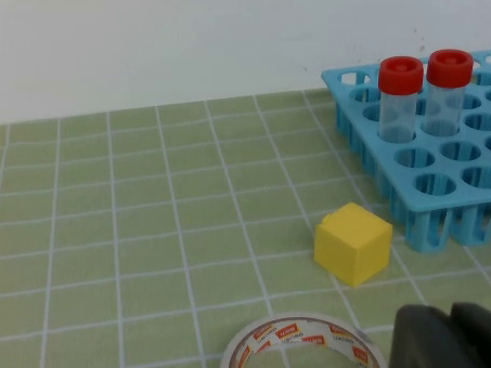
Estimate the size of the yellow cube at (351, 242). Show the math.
Actual size ~ 5.5 cm
Opposite edges: (322, 223), (386, 265)
Size in the image = sqrt((386 - 322)**2 + (265 - 223)**2) = 77 px
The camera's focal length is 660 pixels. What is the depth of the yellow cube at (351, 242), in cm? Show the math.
Distance from the camera = focal length * actual size / size in the image = 660 * 5.5 / 77 = 47.1 cm
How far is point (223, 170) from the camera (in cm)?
57.6
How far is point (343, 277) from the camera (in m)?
0.45
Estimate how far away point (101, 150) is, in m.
0.62
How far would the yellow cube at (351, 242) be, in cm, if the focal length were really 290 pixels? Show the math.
Distance from the camera = focal length * actual size / size in the image = 290 * 5.5 / 77 = 20.7 cm
